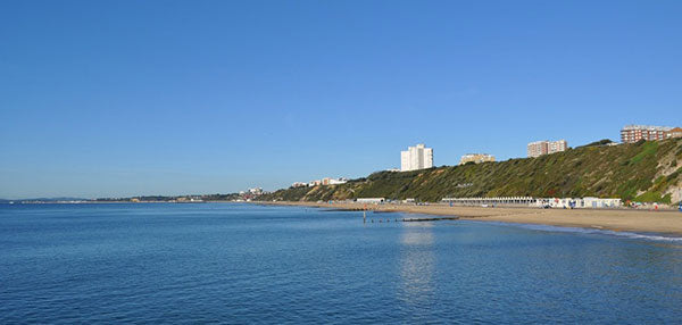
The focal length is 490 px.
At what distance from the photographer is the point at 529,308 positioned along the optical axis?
26.5 metres

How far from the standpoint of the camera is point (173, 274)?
40.2 metres

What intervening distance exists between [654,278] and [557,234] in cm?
3592

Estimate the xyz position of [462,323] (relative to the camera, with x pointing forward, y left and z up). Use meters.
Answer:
(23.59, -5.78, -7.69)

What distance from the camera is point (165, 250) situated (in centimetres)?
5934

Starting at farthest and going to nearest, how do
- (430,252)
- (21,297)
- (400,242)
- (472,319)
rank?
1. (400,242)
2. (430,252)
3. (21,297)
4. (472,319)

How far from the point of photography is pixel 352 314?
25781 mm

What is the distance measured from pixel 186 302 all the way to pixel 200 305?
1309 mm

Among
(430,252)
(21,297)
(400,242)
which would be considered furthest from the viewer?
(400,242)

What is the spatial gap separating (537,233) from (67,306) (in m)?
61.7

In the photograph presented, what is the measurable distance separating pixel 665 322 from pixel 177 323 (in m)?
23.3

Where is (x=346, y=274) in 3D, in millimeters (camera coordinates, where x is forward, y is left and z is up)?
(38594, -400, -8751)

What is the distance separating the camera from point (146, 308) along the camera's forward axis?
27.9 m

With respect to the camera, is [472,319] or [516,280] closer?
[472,319]

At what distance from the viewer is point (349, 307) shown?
27344 mm

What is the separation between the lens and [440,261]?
4481 centimetres

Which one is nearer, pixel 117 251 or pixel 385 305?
pixel 385 305

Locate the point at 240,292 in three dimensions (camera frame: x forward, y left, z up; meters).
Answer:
(31.98, 6.52, -8.43)

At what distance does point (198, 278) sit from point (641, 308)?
29140mm

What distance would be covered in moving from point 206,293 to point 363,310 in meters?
11.2

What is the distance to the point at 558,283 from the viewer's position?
3306 cm

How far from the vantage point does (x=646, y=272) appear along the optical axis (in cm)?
3562

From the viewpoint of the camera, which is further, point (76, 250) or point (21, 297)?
point (76, 250)
